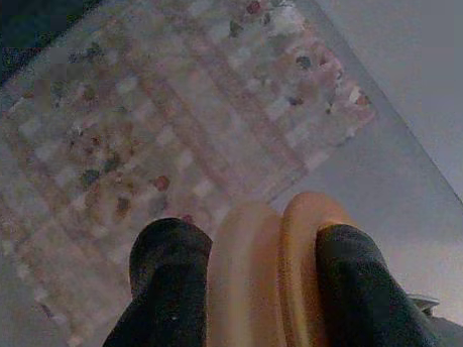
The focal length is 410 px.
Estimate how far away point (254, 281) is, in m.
0.075
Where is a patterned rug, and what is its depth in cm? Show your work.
Pixel: (204, 99)
Edge pixels: (1, 241), (302, 15)
Apparent size = sqrt((302 - 1)^2 + (241 - 15)^2) = 376 px
True size ≈ 63.6 cm
Depth = focal length * true size / apparent size = 410 * 63.6 / 376 = 69.4 cm
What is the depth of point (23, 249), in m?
0.713
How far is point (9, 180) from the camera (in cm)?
70.9
